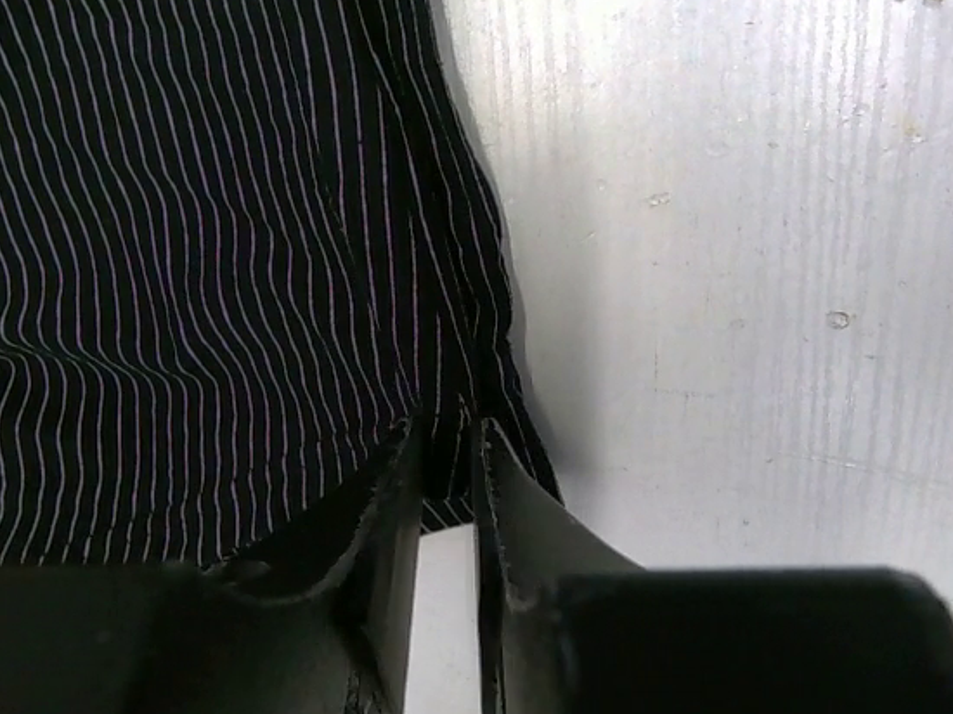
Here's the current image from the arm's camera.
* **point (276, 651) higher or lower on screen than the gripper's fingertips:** lower
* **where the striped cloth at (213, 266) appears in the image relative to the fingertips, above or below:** above
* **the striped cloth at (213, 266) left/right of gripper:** left
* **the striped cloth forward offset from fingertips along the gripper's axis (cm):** 4.1
